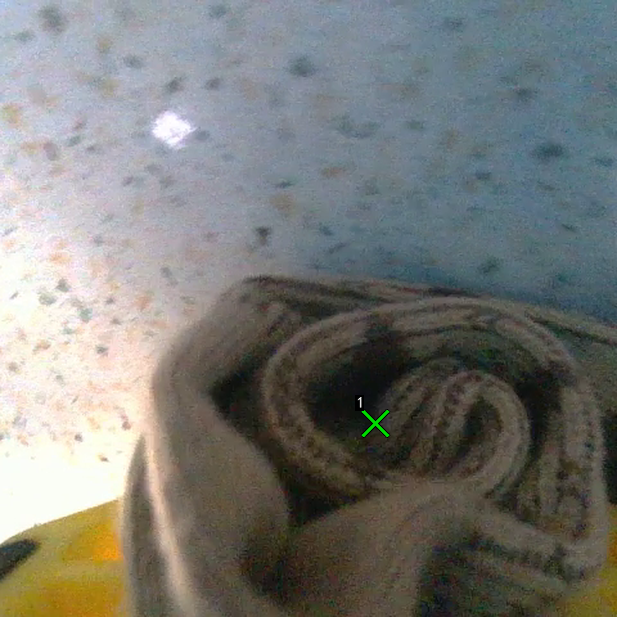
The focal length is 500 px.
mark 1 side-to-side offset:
Right by 0.3 cm.
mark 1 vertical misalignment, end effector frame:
Up by 2.5 cm.
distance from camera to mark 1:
7.2 cm.
